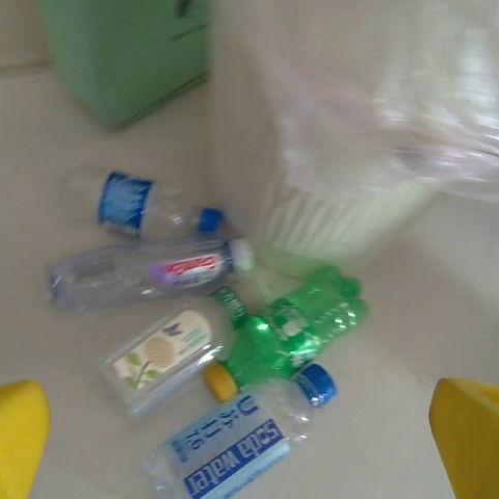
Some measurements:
If the pink label at (193, 270) and the crumpled green bottle at (299, 323) were both pushed leftward across the camera's view, which of the crumpled green bottle at (299, 323) or the pink label at (193, 270) would be in the lead?
=> the pink label
If a laser pointer's dot moved from the pink label at (193, 270) to the crumpled green bottle at (299, 323) on a screen displaying this picture, would it travel right or left?
=> right
